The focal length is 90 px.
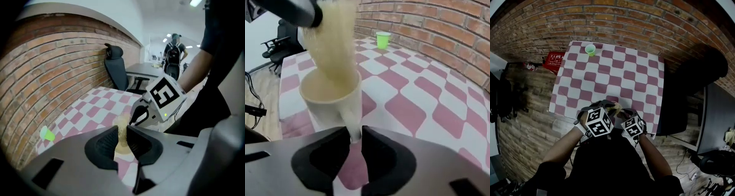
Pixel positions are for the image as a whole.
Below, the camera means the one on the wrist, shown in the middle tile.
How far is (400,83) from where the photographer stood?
277 millimetres

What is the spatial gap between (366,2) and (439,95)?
77.5 centimetres

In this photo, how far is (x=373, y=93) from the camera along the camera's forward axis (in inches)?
9.55

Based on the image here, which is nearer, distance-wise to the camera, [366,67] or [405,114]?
[405,114]

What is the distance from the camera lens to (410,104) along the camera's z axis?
226 mm

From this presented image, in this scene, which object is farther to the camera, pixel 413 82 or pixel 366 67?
pixel 366 67

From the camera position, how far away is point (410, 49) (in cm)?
47.9

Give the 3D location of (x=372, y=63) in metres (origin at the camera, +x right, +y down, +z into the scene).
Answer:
(0.022, -0.135, 0.351)

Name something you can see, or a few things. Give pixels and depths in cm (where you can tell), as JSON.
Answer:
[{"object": "cream cup", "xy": [331, 103]}, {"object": "pale yellow scrubber", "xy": [331, 41], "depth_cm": 6.8}]

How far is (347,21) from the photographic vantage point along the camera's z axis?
0.176 feet

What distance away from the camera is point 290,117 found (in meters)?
0.173

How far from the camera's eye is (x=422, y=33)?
1.242ft

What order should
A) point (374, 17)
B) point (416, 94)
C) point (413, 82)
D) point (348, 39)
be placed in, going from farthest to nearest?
point (374, 17), point (413, 82), point (416, 94), point (348, 39)

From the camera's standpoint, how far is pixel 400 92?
0.251m

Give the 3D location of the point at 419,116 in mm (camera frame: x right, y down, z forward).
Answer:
(117, 42, 204)

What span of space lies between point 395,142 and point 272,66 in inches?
113.47

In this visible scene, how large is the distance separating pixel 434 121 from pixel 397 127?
93mm

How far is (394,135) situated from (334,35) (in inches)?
4.28
